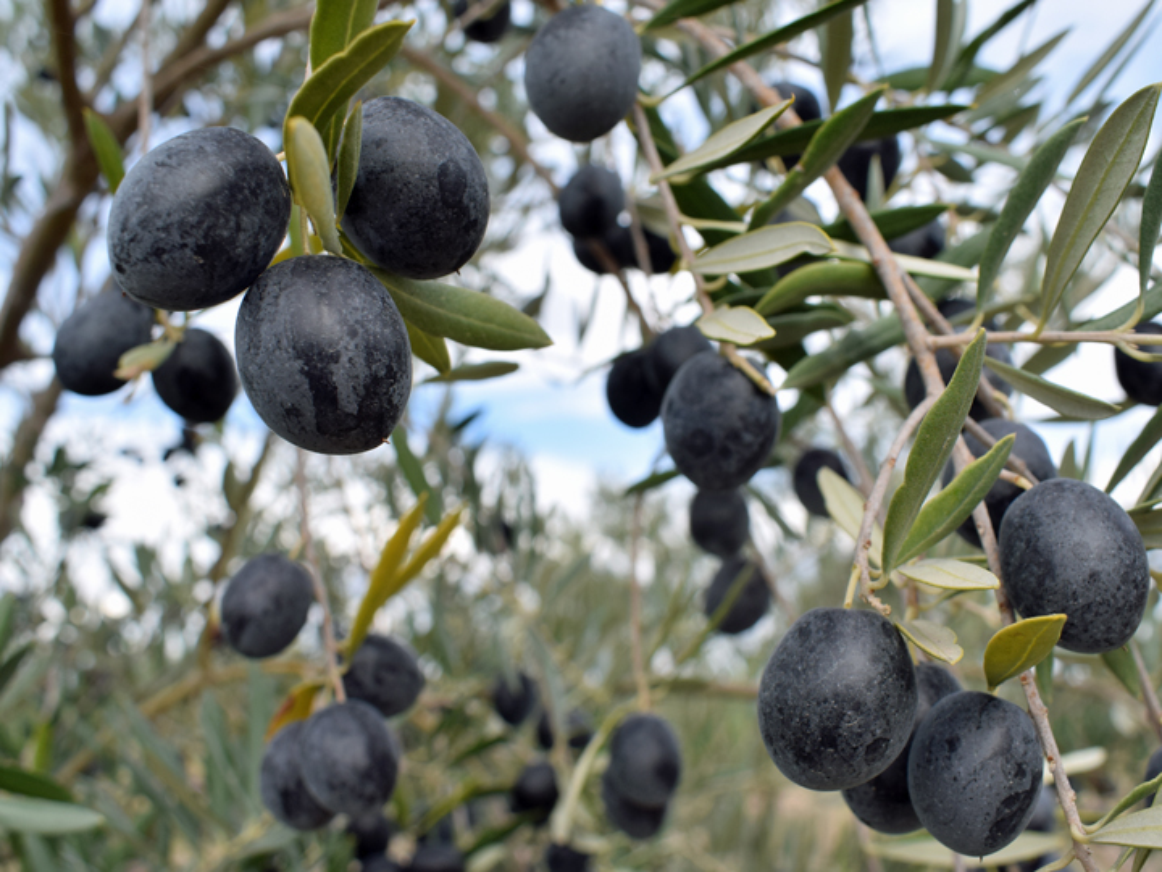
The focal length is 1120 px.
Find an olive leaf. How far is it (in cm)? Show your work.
Pixel: (1096, 191)
Endpoints: (1041, 323), (1154, 84)
Apparent size = √((1154 - 1041)² + (323 - 84)²) = 264 px
Physical size ≈ 3.8 cm
Distance = focal length × physical size / apparent size = 1120 × 3.8 / 264 = 16.1 cm
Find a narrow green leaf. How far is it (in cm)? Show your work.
Pixel: (870, 133)
Endpoints: (702, 168), (967, 107)
Apparent size = √((967 - 702)² + (168 - 107)²) = 272 px
Physical size ≈ 4.7 cm
Distance = focal length × physical size / apparent size = 1120 × 4.7 / 272 = 19.4 cm
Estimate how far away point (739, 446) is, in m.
0.19
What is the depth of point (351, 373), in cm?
13.4
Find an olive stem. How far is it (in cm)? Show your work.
Pixel: (318, 575)
Endpoints: (296, 449), (341, 701)
Apparent size = √((341 - 296)² + (701 - 449)²) = 256 px
Physical size ≈ 5.2 cm
Distance = focal length × physical size / apparent size = 1120 × 5.2 / 256 = 22.8 cm
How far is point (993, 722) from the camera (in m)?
0.15
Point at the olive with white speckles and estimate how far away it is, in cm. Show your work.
Pixel: (323, 354)
Endpoints: (286, 260), (362, 449)
Apparent size = √((362 - 286)² + (449 - 260)²) = 204 px
Physical size ≈ 2.4 cm
Distance = focal length × physical size / apparent size = 1120 × 2.4 / 204 = 13.2 cm
